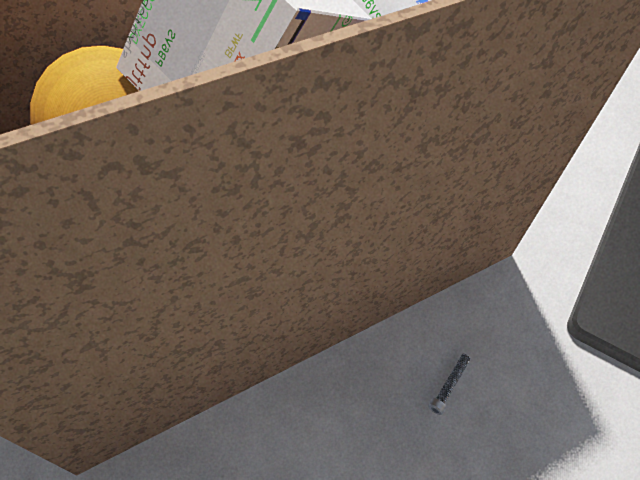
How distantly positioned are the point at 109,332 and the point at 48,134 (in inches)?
3.72

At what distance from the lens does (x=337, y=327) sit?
0.305 metres

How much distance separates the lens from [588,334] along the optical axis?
1.058 ft

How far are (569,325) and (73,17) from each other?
34.7 cm

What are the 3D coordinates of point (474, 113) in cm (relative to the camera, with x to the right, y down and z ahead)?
(5.9, -4.8, 20.2)

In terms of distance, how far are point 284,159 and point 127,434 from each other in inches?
7.36

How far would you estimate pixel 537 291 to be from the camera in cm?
35.1

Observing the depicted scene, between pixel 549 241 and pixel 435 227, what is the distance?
5.93 inches

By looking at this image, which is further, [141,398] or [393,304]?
[393,304]

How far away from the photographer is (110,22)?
0.308 meters

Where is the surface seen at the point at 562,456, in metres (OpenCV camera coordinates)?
(0.135, 0.120, 0.293)

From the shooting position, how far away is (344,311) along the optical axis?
0.292m

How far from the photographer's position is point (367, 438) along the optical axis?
29.6 centimetres

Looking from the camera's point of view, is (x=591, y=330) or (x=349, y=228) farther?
(x=591, y=330)

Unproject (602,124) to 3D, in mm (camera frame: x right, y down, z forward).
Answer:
(236, -97, 441)

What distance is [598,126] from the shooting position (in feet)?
1.444

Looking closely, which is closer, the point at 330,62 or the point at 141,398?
the point at 330,62

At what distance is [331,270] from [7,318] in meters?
0.131

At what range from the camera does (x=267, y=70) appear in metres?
0.136

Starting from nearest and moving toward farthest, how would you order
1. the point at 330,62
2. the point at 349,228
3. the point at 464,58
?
1. the point at 330,62
2. the point at 464,58
3. the point at 349,228

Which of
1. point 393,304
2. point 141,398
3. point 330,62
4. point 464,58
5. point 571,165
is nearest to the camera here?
point 330,62

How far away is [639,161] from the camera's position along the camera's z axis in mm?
403

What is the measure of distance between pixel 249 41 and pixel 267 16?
0.013 metres
